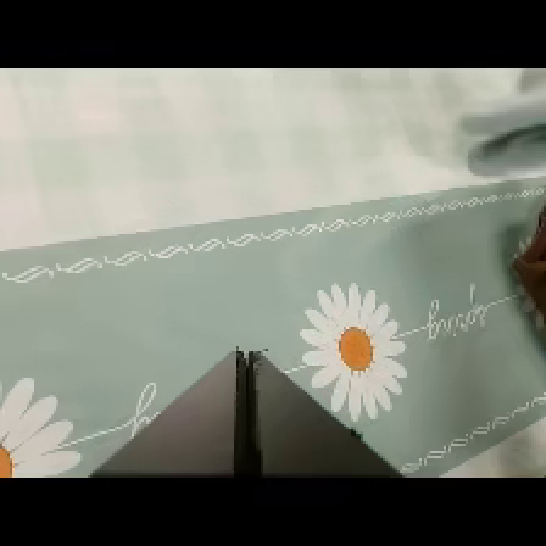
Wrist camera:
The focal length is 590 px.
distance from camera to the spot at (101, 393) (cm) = 39.2
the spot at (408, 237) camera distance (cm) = 58.9
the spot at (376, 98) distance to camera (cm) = 61.3
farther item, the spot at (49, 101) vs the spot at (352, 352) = spot at (352, 352)
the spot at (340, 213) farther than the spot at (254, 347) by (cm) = 8.5
